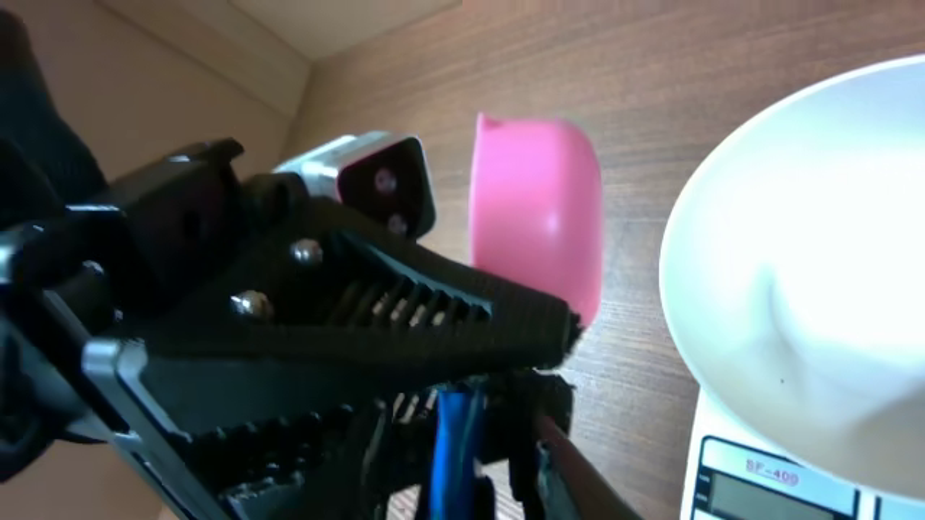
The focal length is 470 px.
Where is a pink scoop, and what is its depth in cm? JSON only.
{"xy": [535, 192], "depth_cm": 10.8}
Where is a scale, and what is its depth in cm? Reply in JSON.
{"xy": [746, 484], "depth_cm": 24.5}
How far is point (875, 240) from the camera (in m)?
0.228
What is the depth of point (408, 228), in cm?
18.5
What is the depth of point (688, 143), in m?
0.343
